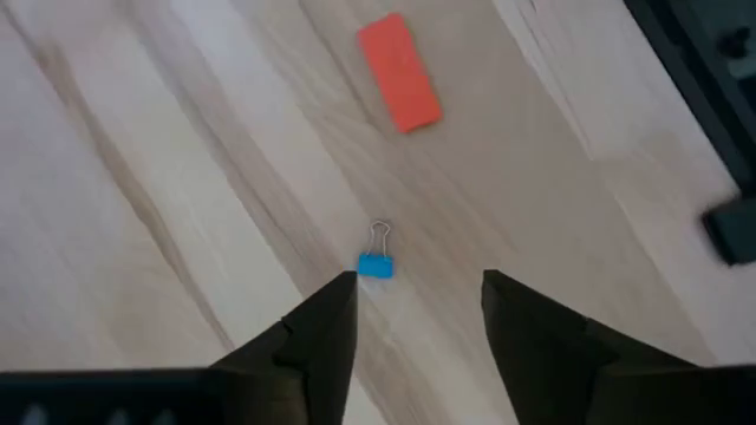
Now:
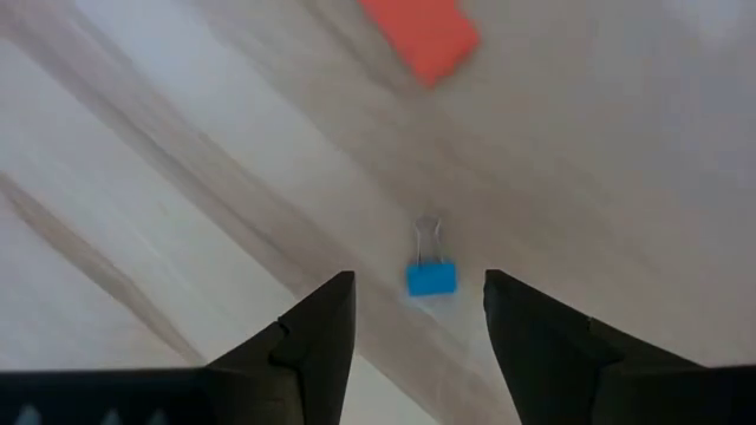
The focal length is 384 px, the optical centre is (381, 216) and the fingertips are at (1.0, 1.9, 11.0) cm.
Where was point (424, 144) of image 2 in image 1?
[393, 173]
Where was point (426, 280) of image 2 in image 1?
[371, 266]
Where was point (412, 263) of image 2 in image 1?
[364, 252]
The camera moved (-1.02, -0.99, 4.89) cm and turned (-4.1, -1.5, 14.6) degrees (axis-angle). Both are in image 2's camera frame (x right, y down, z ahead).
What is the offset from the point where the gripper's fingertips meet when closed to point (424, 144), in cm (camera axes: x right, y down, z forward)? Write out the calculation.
In image 1: (393, 173)
Lens distortion: small
Corrected for the turn = (393, 173) rotated by (4.1, 1.5, -14.6) degrees = (388, 142)
Shift in x = 388 - 424 = -36 px
Pixels from centre = 388 - 381 = 7 px
Depth = (focal length * move right - pixels from centre * move ahead) / shift = (384 * (-1.02) - 7 * 4.89) / (-36) = (-391.68 - 34.23) / (-36) = -425.91 / (-36) = 11.8 cm
Right of the camera = (x - centre x) * depth / focal length = (424 - 381) * 11.8 / 384 = 1.3 cm
Down from the camera = (y - centre y) * depth / focal length = (144 - 216) * 11.8 / 384 = -2.2 cm
From the fingertips = (right, down, depth) - fingertips = (1.3, -2.2, 11.8) - (1.0, 1.9, 11.0) = (0.3, -4.1, 0.8) cm
Between the fingers? no
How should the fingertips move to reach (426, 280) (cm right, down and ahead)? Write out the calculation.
In image 1: (371, 266)
Lens distortion: small
Corrected for the turn = (371, 266) rotated by (4.1, 1.5, -14.6) degrees = (390, 238)
Shift in y = 238 - 280 = -42 px
Pixels from centre = 238 - 216 = 22 px
Depth = (focal length * move down - pixels from centre * move ahead) / shift = (384 * (-0.99) - 22 * 4.89) / (-42) = (-380.16 - 107.58) / (-42) = -487.74 / (-42) = 11.6 cm
Right of the camera = (x - centre x) * depth / focal length = (426 - 381) * 11.6 / 384 = 1.4 cm
Down from the camera = (y - centre y) * depth / focal length = (280 - 216) * 11.6 / 384 = 1.9 cm
From the fingertips = (right, down, depth) - fingertips = (1.4, 1.9, 11.6) - (1.0, 1.9, 11.0) = (0.4, 0.0, 0.6) cm
Between the fingers? maybe
